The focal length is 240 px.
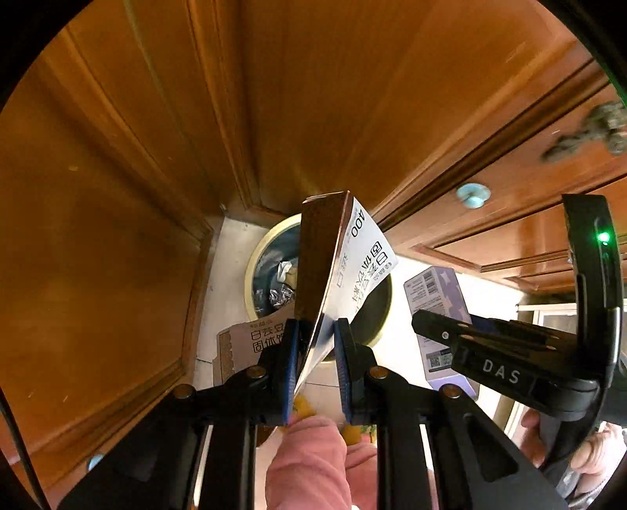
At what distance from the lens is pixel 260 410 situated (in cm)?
6.5

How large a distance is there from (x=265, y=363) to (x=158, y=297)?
10.96 inches

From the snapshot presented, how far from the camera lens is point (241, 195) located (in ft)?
1.361

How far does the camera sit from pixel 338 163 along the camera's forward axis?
259mm

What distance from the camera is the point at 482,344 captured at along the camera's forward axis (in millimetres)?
90

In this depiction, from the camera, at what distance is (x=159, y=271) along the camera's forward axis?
11.01 inches

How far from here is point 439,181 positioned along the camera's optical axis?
231mm

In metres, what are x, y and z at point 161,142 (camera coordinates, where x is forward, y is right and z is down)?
(0.199, -0.163, -0.133)

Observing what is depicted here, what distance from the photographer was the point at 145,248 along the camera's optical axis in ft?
0.771

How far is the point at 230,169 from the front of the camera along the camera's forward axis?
0.324 m

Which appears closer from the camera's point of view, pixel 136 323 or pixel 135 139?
pixel 135 139

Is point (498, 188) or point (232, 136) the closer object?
point (498, 188)

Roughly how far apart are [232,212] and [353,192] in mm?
314

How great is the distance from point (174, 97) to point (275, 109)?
0.108 metres

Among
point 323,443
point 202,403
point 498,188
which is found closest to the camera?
point 202,403

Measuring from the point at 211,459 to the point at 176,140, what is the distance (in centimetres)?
30.1

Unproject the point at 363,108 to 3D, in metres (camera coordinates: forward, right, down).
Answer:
(0.165, 0.042, -0.129)

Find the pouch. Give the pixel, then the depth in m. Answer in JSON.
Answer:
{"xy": [353, 267], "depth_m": 0.129}
